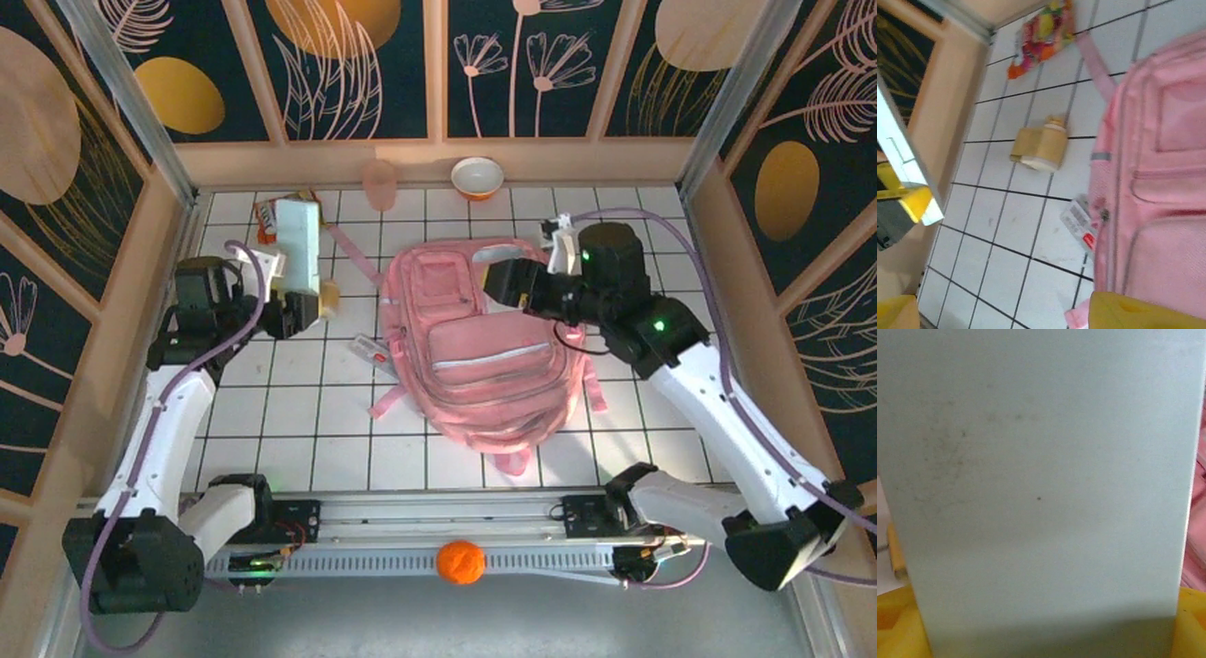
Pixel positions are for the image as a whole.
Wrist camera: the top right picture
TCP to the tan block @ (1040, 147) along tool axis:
41.0 cm
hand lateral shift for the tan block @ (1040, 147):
right 6.7 cm
